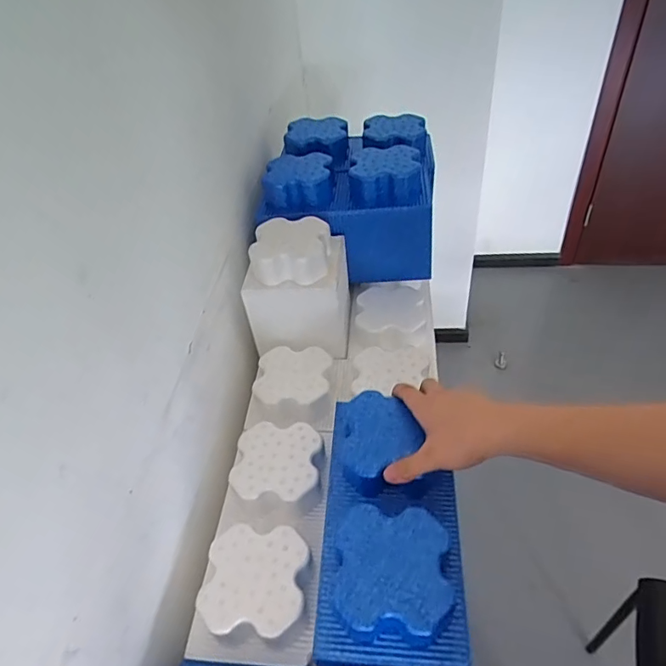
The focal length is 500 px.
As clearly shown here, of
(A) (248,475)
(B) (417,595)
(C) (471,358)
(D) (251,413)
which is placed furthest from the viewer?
(C) (471,358)

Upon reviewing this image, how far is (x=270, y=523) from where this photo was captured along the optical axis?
64.6 cm

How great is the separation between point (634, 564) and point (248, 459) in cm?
130.3

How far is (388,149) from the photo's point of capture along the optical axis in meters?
0.832

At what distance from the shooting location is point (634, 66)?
2.036 m

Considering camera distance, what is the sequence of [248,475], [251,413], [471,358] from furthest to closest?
[471,358]
[251,413]
[248,475]

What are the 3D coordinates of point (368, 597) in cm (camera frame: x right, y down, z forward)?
(3.3, 24.9, 46.7)

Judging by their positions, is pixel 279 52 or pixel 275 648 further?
pixel 279 52

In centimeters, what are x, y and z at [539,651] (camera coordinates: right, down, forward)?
(59.6, 92.0, 142.8)

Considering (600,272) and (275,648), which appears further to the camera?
(600,272)

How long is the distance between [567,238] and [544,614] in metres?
1.649

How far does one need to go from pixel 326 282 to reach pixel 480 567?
1185 millimetres

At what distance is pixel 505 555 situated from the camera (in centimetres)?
150.0

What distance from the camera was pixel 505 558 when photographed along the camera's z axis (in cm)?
149.8

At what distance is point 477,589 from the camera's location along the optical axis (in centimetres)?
150.8

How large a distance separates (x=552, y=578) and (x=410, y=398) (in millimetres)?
1216

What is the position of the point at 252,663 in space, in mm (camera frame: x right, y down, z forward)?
(-87, 358, 537)

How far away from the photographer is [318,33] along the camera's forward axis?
1.132 meters

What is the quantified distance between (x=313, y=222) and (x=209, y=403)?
0.322 meters

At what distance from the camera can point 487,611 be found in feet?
4.882

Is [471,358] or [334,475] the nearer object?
[334,475]

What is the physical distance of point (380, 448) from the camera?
567 mm

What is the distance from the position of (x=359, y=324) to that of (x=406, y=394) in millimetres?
266
